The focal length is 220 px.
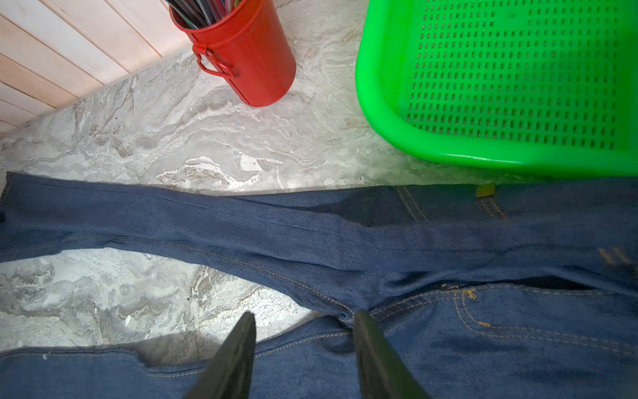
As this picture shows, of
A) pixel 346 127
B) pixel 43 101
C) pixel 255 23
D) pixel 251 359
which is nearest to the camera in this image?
pixel 251 359

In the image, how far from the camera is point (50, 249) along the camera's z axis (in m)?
0.363

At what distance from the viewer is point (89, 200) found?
36.1 cm

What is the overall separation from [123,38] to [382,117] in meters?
0.460

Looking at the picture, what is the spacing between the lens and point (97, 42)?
369 mm

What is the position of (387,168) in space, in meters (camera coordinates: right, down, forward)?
(0.090, -0.029, 0.246)

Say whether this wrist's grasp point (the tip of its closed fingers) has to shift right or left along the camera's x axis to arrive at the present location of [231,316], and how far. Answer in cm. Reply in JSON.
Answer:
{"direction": "left", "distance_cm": 9.0}

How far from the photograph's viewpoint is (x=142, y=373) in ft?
0.884

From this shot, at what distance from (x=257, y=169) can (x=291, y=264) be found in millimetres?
123

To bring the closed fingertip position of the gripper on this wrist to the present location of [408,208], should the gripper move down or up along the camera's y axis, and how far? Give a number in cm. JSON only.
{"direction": "up", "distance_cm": 4.0}

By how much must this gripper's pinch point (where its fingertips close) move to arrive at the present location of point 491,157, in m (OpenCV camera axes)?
(0.114, -0.073, 0.042)

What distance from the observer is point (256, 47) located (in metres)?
0.232

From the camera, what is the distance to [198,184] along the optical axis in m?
0.313

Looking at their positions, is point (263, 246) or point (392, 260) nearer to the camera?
point (392, 260)

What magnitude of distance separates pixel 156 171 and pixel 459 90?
16.17 inches

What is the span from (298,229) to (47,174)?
1.654 ft

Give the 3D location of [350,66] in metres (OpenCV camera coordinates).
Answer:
(0.057, -0.154, 0.283)

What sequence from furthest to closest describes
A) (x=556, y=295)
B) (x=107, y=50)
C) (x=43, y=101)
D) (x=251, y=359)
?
1. (x=43, y=101)
2. (x=107, y=50)
3. (x=556, y=295)
4. (x=251, y=359)

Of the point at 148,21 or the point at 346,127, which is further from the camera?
the point at 148,21

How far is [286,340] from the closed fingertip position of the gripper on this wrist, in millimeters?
165

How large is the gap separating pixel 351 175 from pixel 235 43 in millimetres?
172

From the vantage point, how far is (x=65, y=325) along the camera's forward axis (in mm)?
332

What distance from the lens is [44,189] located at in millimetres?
387

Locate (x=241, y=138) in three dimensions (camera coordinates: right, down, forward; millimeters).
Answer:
(-89, -75, 308)

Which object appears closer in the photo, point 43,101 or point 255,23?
point 255,23

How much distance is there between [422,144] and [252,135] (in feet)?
0.728

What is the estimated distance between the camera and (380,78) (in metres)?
0.177
